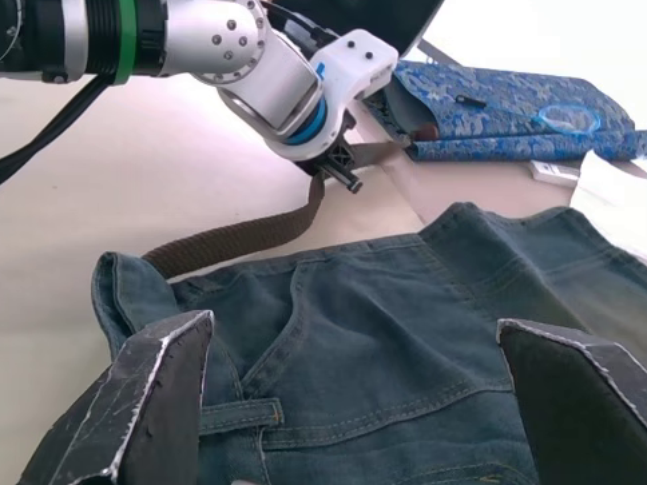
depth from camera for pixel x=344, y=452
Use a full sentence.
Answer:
From the look of it, pixel x=344, y=452 is 24.2 centimeters from the camera.
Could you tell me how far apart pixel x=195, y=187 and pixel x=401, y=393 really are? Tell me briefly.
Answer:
The distance separating pixel x=195, y=187 and pixel x=401, y=393 is roughly 24.5 centimeters.
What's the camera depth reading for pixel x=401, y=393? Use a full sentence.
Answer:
From the look of it, pixel x=401, y=393 is 29.1 centimeters from the camera.
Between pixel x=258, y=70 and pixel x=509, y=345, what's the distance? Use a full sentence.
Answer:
A string stretched from pixel x=258, y=70 to pixel x=509, y=345 would measure 26.7 centimeters.
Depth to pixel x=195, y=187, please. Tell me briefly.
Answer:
The range from the camera to pixel x=195, y=187 is 43.7 centimeters.
